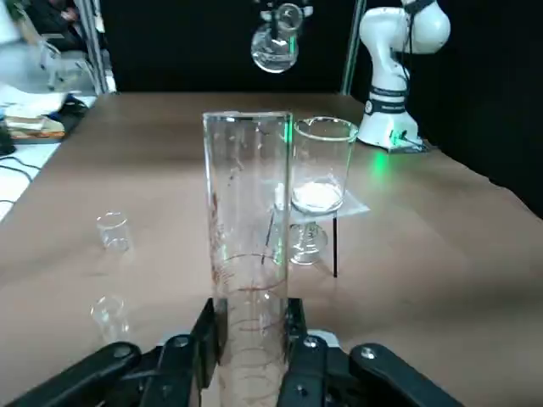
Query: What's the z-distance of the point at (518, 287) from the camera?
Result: Estimated at 56.9 centimeters.
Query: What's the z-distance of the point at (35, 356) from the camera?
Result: Estimated at 41.1 centimeters.
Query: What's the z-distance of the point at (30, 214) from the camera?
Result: Estimated at 66.1 centimeters.
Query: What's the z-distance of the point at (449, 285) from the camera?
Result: Estimated at 56.2 centimeters.
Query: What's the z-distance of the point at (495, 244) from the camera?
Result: Estimated at 67.0 centimeters.
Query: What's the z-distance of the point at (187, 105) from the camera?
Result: Estimated at 134.9 centimeters.
